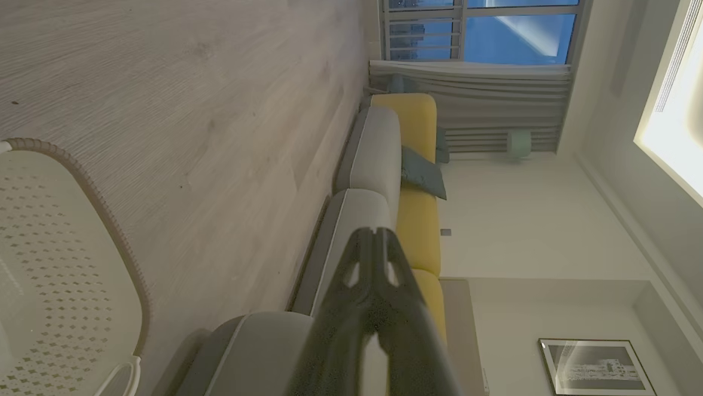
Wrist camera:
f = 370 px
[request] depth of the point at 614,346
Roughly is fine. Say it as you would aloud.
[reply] Two hundred fifty-six centimetres
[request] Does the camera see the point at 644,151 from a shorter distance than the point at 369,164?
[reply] No
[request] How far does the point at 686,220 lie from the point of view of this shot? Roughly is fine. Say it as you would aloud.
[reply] Two hundred seventy-one centimetres
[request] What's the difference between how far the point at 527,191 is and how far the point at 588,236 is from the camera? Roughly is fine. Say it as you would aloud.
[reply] Fifty-nine centimetres
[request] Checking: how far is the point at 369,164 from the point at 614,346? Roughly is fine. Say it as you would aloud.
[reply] Two hundred thirty centimetres
